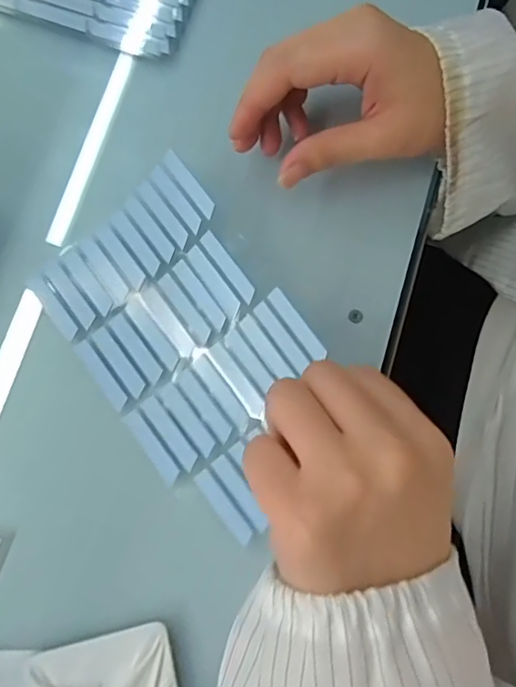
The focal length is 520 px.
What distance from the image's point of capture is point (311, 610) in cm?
18.0

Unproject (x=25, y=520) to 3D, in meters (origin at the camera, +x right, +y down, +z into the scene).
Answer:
(-0.119, 0.087, 0.288)

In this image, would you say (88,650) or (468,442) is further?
(468,442)

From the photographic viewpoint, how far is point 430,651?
17.6 cm

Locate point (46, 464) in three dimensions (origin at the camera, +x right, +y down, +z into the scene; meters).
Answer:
(-0.114, 0.062, 0.300)

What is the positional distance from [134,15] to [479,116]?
0.212 m

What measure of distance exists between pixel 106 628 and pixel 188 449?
0.300 feet

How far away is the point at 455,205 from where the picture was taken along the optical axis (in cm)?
26.8

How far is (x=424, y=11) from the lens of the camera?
0.374 metres

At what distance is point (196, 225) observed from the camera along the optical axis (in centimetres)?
26.6

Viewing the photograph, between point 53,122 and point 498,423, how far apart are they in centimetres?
34.1

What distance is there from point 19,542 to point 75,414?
67 mm

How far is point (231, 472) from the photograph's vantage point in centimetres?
27.9

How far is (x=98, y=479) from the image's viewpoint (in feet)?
0.988

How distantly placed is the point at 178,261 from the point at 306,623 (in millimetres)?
175

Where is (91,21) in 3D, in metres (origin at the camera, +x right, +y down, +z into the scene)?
(-0.101, -0.199, 0.297)

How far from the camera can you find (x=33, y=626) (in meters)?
0.278

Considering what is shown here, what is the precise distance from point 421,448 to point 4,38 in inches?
13.17

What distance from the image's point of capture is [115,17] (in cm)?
29.7

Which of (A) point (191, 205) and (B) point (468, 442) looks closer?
(A) point (191, 205)
